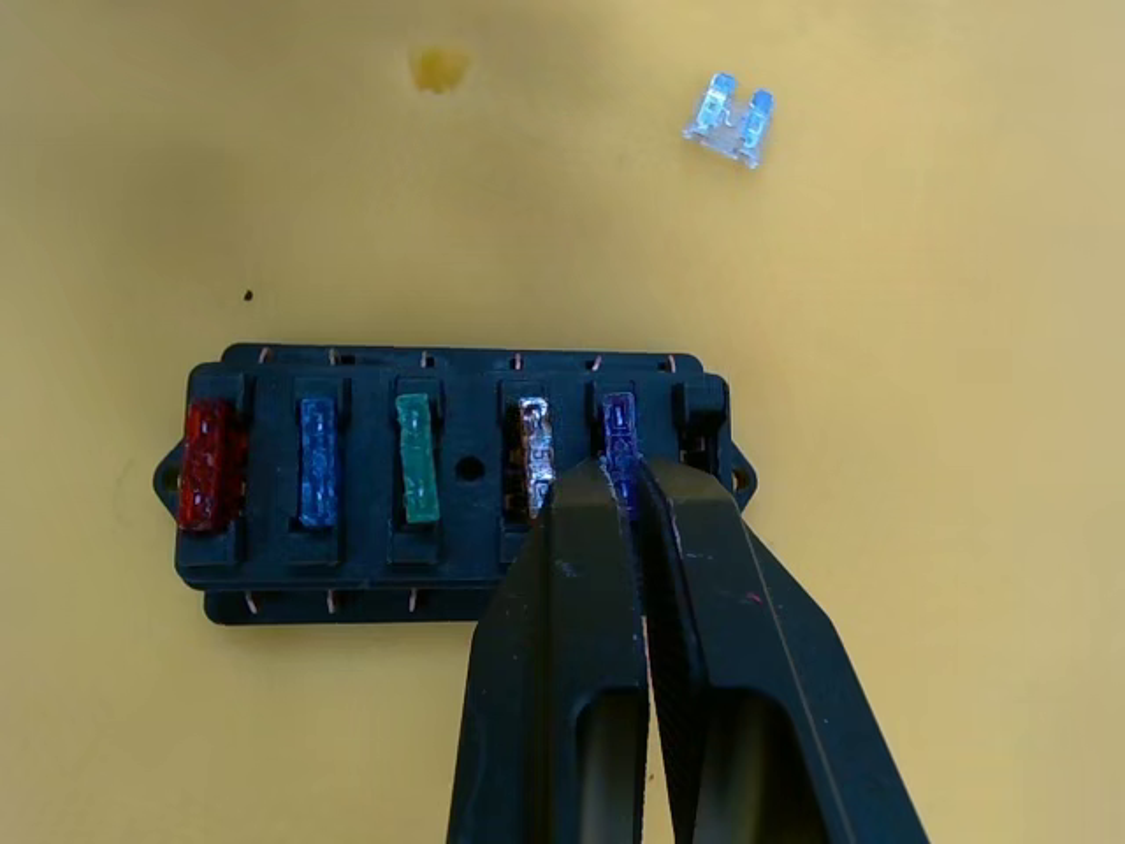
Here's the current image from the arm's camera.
Please tell me the depth of the pale loose fuse at (733, 118) as seen from the camera.
Around 15.6 cm.
Say how far the purple fuse at (617, 428) is from the red fuse at (210, 466).
Close to 6.3 cm.
What is the length of the red fuse at (210, 466) at its widest or tallest, whichever is longer?
Looks like 1.9 cm.
What's the range from the camera to the red fuse at (210, 466)?
Around 10.0 cm.
what depth is the purple fuse at (617, 428) at
The purple fuse at (617, 428) sits about 11.5 cm away.
